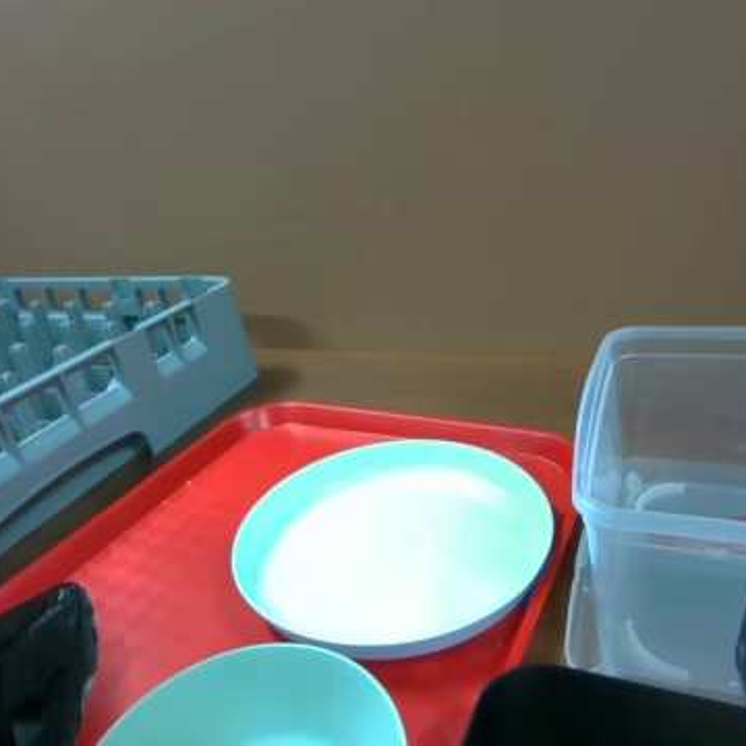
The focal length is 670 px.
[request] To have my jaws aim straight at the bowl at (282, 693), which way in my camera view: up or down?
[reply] Down
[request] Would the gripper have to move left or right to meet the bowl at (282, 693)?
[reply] Left
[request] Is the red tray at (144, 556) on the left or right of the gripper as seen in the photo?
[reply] Left
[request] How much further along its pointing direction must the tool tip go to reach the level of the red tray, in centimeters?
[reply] ~26.2 cm
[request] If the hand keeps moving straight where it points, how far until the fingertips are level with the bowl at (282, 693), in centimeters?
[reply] ~12.4 cm
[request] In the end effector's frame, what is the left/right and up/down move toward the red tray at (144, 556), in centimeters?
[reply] Left: 17.3 cm, then down: 21.0 cm
